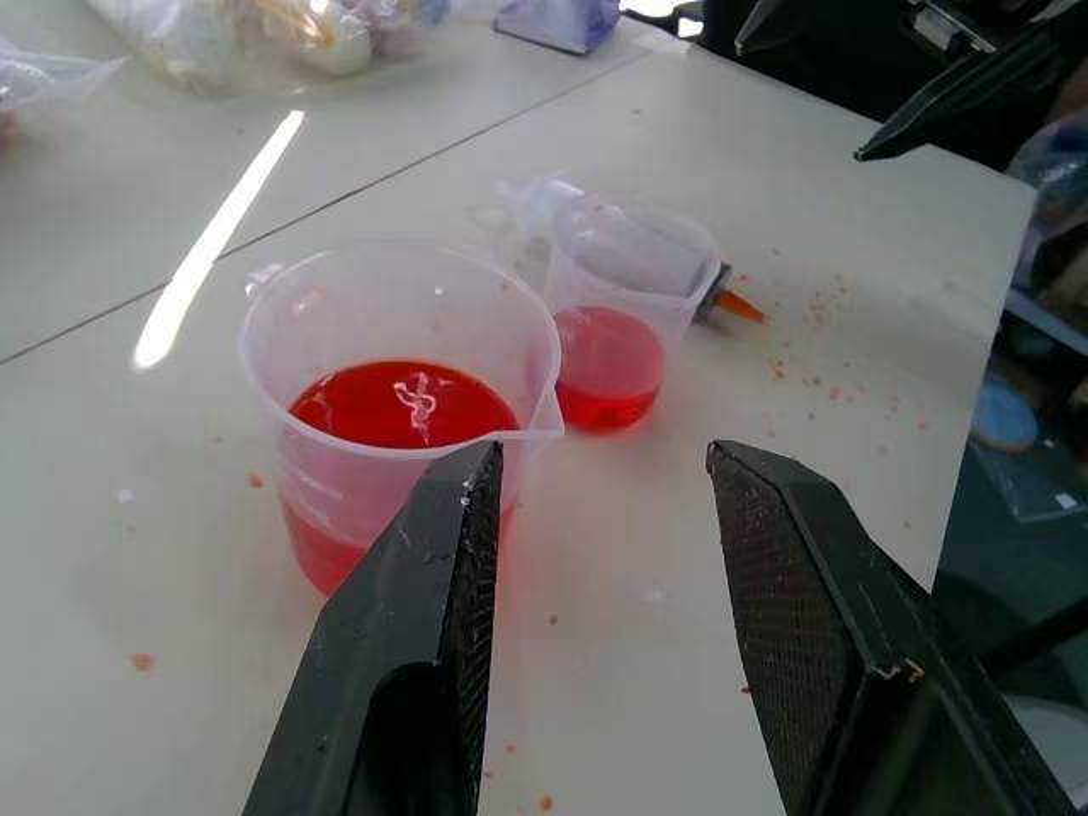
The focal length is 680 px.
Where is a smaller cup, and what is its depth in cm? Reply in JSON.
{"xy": [633, 267], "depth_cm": 32.1}
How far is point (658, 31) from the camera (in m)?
0.73
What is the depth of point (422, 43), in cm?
55.9
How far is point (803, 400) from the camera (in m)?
0.37
